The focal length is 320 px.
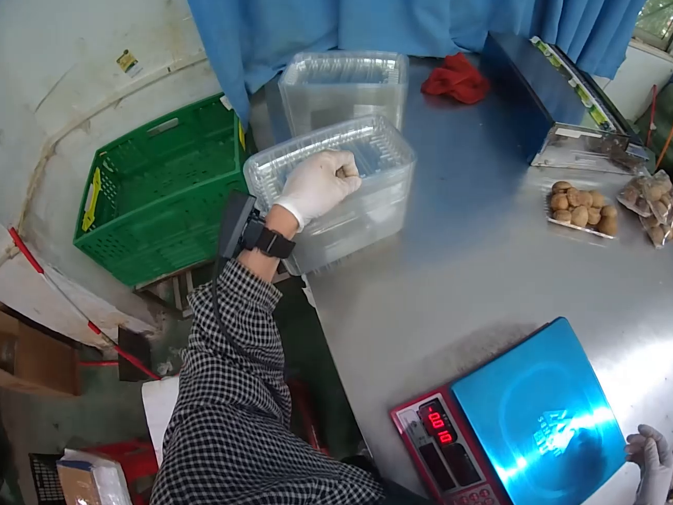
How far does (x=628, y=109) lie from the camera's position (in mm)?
1226

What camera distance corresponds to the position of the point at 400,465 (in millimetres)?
405

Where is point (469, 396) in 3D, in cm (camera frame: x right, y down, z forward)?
(16.8, 19.1, 36.2)

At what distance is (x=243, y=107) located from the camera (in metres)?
0.845

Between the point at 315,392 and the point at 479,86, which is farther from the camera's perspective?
the point at 315,392

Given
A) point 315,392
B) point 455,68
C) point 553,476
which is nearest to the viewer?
point 553,476

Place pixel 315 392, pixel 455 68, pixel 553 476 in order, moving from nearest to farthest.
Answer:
pixel 553 476 < pixel 455 68 < pixel 315 392

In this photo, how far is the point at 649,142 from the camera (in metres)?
1.220

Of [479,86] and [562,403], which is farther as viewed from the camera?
[479,86]

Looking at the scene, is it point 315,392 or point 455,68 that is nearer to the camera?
point 455,68

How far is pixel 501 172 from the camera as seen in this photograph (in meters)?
0.704

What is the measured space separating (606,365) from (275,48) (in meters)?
1.207

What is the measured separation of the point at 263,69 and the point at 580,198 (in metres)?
0.968

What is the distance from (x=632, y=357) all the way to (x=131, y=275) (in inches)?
55.15

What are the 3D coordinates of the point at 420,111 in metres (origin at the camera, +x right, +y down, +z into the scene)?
(0.219, -0.395, 0.802)

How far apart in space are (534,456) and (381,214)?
0.435 metres

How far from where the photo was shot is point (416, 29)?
31.60 inches

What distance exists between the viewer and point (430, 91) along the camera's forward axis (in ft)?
2.560

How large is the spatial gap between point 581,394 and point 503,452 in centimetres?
15.5

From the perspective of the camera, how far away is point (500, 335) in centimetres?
50.0

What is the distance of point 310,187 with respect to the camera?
1.137 feet

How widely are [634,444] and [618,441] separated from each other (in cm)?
8.5

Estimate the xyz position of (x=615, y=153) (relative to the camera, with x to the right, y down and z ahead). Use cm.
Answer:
(73.9, -28.5, 58.4)
